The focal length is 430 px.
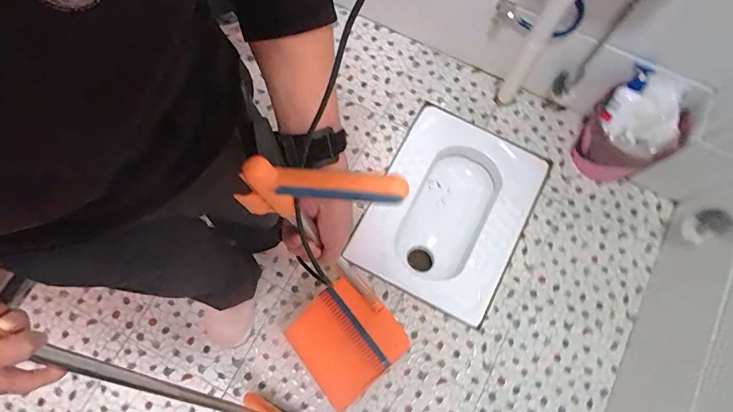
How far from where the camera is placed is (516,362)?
1125 mm

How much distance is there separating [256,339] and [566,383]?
81.6 cm

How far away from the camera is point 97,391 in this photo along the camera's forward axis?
1107 mm

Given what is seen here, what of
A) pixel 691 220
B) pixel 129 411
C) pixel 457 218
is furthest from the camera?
pixel 457 218

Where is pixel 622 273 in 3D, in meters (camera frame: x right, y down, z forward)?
(0.695, 0.183, 1.165)

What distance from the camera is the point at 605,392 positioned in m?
1.082

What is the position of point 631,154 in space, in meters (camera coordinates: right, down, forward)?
(0.642, -0.126, 1.038)

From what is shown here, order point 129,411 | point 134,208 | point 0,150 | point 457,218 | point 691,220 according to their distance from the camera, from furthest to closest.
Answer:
1. point 457,218
2. point 129,411
3. point 691,220
4. point 134,208
5. point 0,150

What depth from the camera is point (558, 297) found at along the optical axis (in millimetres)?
1165

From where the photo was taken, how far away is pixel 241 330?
1148mm

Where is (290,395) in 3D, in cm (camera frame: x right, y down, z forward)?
(-19.7, 49.1, 111.2)

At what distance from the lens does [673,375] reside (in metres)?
1.070

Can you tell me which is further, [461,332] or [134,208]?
[461,332]

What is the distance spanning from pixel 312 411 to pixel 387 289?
1.197 feet

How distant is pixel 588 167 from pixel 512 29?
442 mm

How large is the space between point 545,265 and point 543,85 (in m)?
0.516

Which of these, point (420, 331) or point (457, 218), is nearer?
point (420, 331)

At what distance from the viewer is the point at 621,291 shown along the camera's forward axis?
1.154m

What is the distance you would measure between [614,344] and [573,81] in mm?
703

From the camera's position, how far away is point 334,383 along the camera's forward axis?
104.6 cm

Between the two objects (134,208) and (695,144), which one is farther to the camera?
(695,144)

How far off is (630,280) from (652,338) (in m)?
0.152

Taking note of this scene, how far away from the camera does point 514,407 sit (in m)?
1.099
